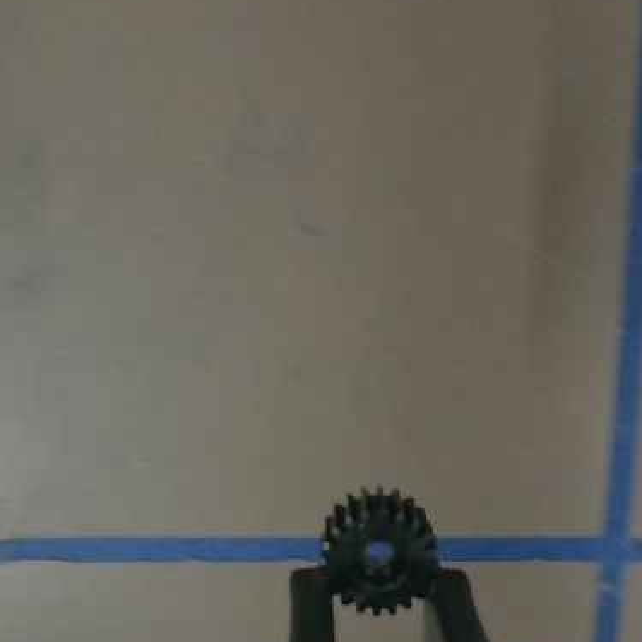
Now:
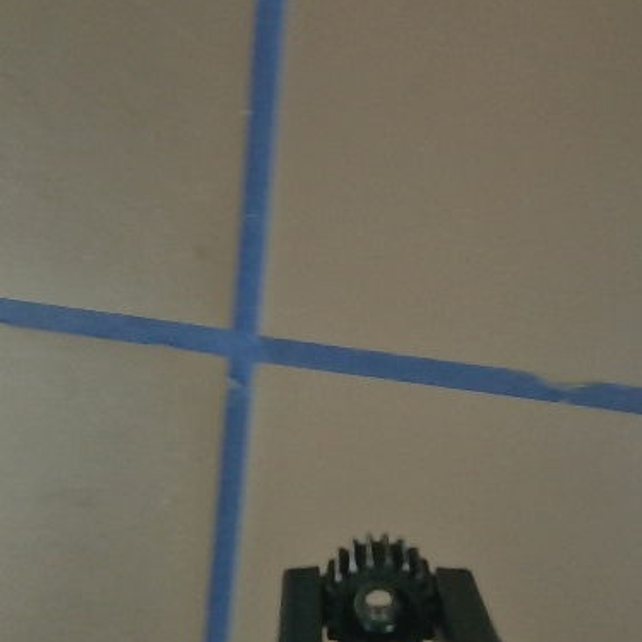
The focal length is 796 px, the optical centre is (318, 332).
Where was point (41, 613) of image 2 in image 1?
out of view
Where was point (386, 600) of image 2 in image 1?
moved
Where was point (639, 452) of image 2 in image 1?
out of view
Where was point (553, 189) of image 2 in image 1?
out of view
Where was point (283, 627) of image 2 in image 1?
on the gripper
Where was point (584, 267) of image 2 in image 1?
out of view
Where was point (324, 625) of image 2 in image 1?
on the gripper
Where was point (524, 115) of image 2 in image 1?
out of view
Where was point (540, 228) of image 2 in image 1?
out of view
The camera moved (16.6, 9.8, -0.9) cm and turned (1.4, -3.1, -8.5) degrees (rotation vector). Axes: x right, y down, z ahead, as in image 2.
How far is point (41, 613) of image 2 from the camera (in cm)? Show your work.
In image 1: out of view, so can't triangulate
Estimated depth ≈ 31.7 cm
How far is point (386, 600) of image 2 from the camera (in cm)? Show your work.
In image 1: it moved, so can't triangulate
Estimated depth ≈ 14.2 cm
